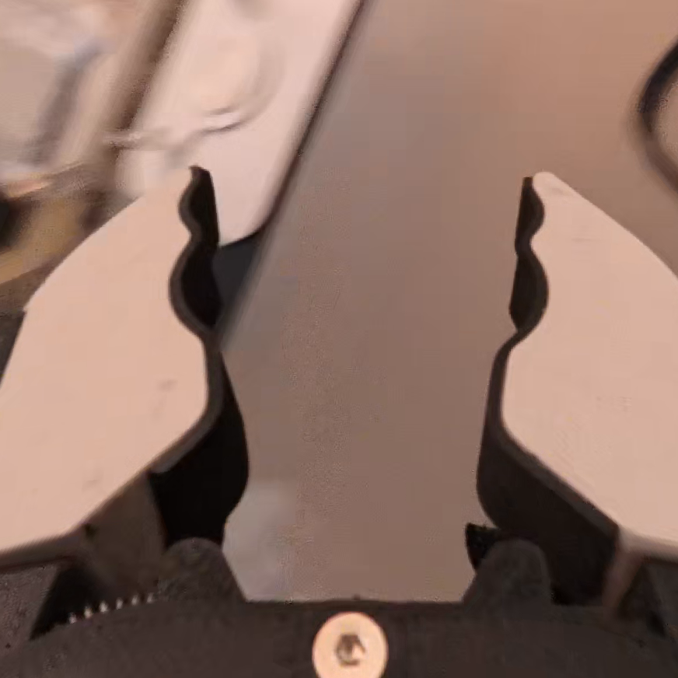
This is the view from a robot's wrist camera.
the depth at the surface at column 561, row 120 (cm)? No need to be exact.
30
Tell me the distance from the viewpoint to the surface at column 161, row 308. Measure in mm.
92
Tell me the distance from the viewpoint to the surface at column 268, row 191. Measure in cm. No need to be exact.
41
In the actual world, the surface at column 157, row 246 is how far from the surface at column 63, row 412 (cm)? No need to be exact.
3
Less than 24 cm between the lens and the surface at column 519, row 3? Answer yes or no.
no
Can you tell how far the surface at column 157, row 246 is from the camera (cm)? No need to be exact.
10
